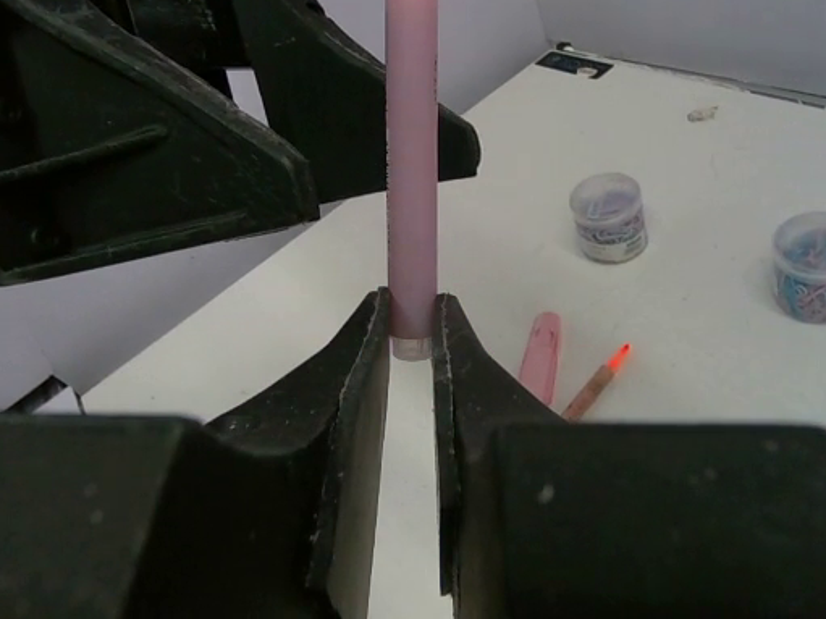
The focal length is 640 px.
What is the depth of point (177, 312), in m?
0.72
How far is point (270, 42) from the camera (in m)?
0.20
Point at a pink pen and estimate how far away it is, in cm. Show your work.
Pixel: (411, 151)
Edges: (387, 110), (437, 110)
Apparent size = 437 - 387 = 50 px
True size ≈ 1.1 cm
Depth = focal length * true size / apparent size = 640 * 1.1 / 50 = 14.1 cm
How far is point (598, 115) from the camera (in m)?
0.70
